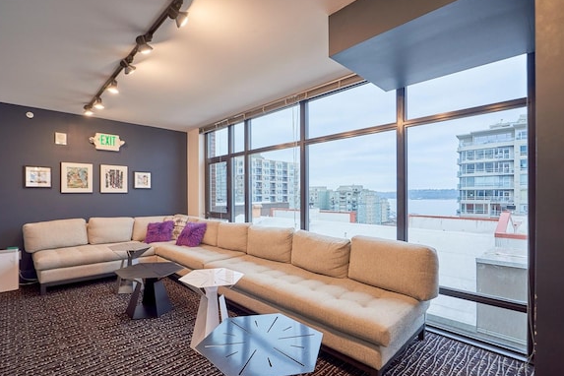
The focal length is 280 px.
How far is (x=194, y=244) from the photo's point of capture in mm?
4219

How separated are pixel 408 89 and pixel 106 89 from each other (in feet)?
11.7

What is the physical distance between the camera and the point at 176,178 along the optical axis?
19.0 ft

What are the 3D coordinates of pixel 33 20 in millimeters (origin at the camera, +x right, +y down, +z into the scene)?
(-1907, -1286, 2081)

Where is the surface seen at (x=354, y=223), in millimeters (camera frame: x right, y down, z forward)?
(868, 437, 3375)

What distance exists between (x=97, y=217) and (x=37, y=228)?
0.93 metres

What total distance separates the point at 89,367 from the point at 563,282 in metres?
2.87

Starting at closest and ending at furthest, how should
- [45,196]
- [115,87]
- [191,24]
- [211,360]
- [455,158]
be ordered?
[211,360], [191,24], [455,158], [115,87], [45,196]

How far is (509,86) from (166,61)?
310cm

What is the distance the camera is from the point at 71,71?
294 cm

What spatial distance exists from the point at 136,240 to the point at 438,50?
16.2 feet

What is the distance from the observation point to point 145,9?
2024 millimetres

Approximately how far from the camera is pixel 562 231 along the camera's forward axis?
1305 millimetres

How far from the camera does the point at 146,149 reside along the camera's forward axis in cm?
532

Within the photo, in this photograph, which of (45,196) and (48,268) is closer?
(48,268)

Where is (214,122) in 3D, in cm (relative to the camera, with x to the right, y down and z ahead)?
(-130, -123, 525)

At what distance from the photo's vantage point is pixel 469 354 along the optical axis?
2.23 metres

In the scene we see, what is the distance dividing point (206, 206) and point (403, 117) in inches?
160

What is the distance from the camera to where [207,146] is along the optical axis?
5.69 meters

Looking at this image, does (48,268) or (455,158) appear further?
(48,268)

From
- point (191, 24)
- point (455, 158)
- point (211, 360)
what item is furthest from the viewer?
point (455, 158)

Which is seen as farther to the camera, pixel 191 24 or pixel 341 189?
pixel 341 189

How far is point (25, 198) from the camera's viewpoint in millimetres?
4020
